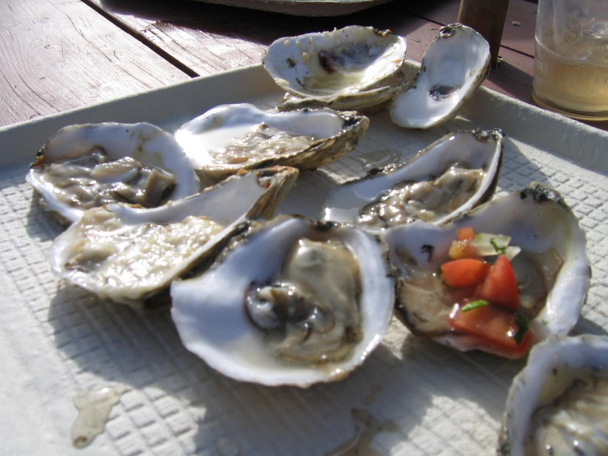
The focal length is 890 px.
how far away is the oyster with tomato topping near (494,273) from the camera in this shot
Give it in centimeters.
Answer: 26.0 cm
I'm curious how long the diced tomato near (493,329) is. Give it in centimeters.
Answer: 2.4 cm
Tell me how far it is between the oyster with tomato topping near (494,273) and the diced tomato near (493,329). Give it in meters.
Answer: 0.017 m
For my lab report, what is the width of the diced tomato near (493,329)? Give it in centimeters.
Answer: 1.3 cm
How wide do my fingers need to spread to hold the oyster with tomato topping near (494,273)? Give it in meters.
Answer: 0.058 m
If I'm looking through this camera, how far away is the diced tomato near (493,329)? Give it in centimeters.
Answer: 25.6 cm
